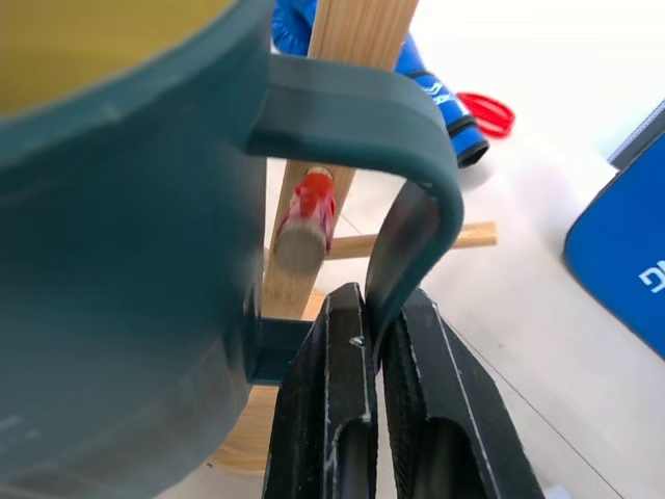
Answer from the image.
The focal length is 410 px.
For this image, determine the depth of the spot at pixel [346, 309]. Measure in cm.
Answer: approx. 7.6 cm
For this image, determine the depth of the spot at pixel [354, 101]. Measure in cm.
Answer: approx. 5.9 cm
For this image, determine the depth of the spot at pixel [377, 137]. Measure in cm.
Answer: approx. 5.6 cm
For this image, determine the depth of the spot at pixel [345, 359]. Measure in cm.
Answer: approx. 6.6 cm
